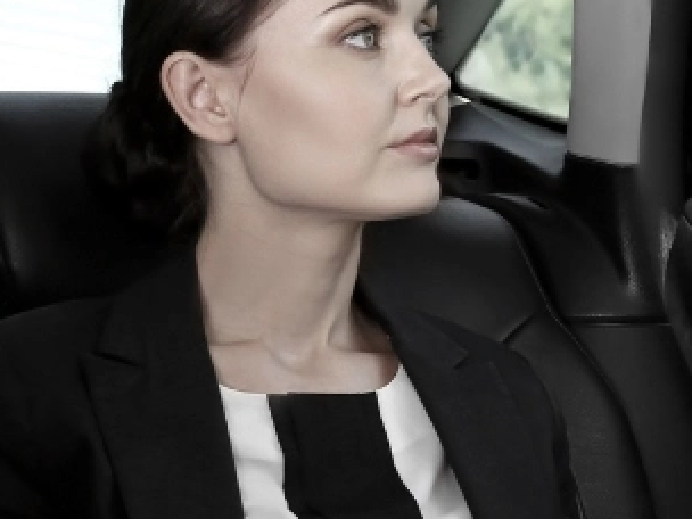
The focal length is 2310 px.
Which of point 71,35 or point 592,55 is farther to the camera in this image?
point 71,35

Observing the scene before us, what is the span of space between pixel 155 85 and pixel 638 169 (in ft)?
1.71

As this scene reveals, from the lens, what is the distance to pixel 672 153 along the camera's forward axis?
225cm

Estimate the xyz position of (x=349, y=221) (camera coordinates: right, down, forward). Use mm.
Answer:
(3, -31, 1921)

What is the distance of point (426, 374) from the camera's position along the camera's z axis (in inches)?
74.9

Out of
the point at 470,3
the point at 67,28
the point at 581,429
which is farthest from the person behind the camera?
the point at 67,28

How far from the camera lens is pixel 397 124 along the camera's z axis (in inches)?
72.8

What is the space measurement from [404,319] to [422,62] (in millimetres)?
239

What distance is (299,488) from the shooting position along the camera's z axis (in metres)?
1.79

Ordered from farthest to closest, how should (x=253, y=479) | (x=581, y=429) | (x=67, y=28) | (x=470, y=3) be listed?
(x=67, y=28) → (x=470, y=3) → (x=581, y=429) → (x=253, y=479)

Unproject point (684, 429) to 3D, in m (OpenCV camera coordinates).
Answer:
(0.32, 0.16, 2.16)

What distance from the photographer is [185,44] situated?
195 centimetres

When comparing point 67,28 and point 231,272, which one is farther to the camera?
point 67,28

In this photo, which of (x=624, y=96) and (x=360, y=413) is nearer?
(x=360, y=413)

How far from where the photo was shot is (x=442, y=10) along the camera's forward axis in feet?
8.18

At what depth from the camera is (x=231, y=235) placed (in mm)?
1968

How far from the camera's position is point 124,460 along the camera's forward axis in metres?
1.74

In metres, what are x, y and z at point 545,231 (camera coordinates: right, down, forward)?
(0.19, -0.03, 2.25)

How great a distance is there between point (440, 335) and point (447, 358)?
0.04 m

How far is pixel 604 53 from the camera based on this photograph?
227cm

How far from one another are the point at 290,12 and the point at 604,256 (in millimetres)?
494

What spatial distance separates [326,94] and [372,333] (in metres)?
0.26

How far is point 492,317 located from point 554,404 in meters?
0.16
